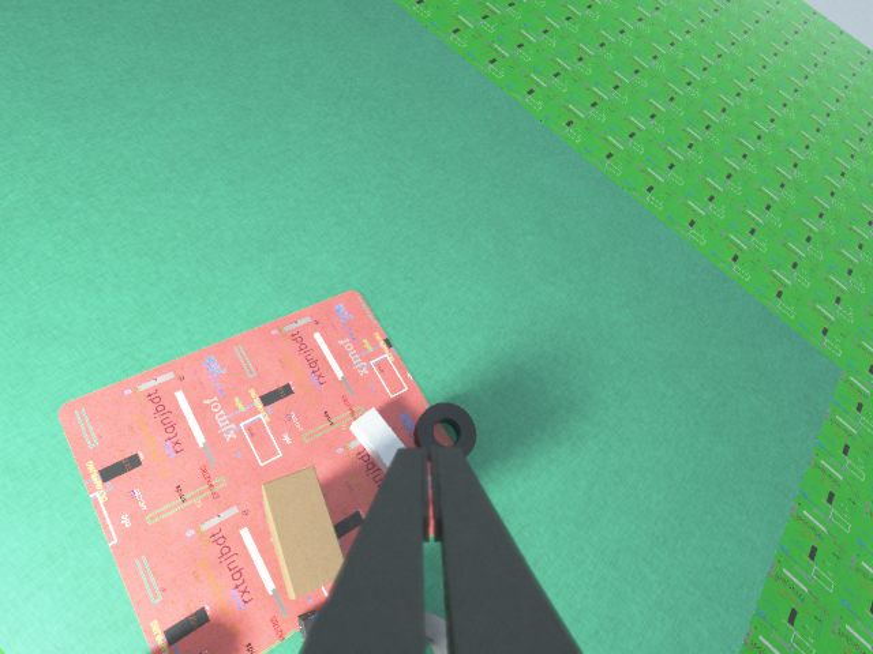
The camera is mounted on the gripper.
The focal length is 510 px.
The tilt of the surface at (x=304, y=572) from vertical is 90°.
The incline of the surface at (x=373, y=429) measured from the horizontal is 0°.
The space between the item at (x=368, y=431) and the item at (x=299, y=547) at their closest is 8 cm.
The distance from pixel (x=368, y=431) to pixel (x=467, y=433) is 11 cm.
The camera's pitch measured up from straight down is 32°.
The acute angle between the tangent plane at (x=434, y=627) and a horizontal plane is 1°.
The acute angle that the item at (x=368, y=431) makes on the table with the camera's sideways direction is 49°.
